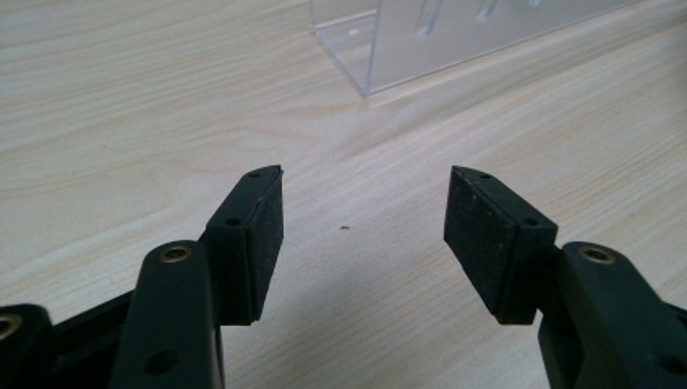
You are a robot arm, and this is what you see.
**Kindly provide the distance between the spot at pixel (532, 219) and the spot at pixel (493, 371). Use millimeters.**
74 mm.

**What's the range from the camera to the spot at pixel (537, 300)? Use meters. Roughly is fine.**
0.08 m.

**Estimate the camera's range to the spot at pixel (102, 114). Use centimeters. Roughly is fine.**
17 cm.

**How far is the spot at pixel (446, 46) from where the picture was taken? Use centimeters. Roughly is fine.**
19 cm.

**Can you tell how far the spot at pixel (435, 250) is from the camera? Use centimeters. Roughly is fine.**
15 cm.

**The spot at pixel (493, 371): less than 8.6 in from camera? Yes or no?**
Yes.

